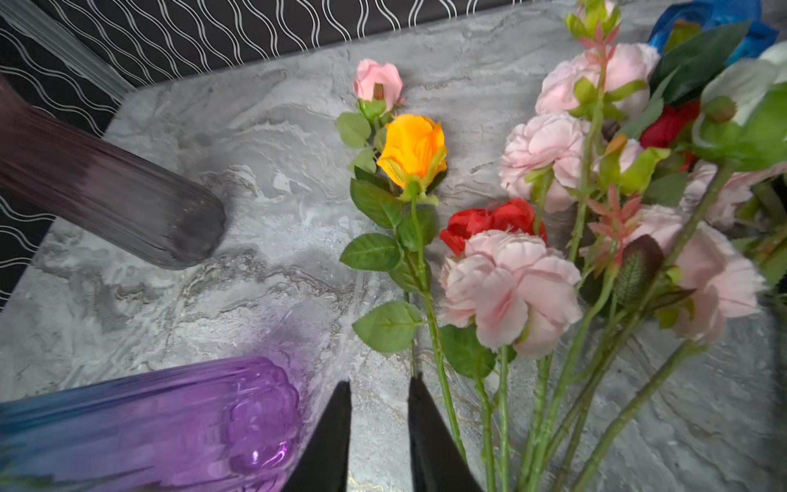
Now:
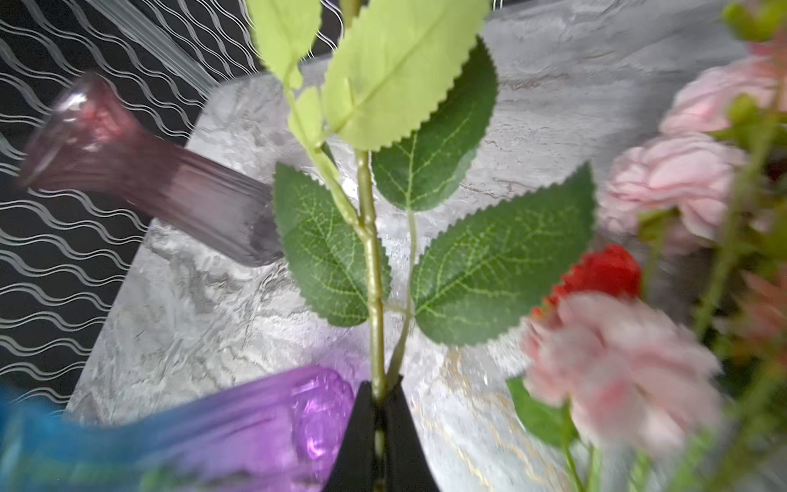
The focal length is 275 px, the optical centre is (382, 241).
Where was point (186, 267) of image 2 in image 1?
[91, 283]
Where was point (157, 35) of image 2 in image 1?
[57, 32]
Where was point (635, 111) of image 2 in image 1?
[519, 104]
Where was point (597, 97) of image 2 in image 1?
[492, 94]
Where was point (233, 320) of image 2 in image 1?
[151, 332]
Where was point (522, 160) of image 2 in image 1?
hidden
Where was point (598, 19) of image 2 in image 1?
[488, 35]
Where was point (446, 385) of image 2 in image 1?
[380, 353]
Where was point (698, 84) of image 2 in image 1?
[556, 73]
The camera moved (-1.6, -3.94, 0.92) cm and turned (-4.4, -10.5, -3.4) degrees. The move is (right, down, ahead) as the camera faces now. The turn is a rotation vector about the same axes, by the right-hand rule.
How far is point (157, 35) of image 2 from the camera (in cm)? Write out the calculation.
In image 1: (57, 32)
Lens distortion: small, but non-square pixels can throw off triangulation
Estimated depth ≈ 57.7 cm
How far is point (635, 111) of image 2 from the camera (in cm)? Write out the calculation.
In image 1: (519, 104)
Lens distortion: small, but non-square pixels can throw off triangulation
Estimated depth ≈ 23.4 cm
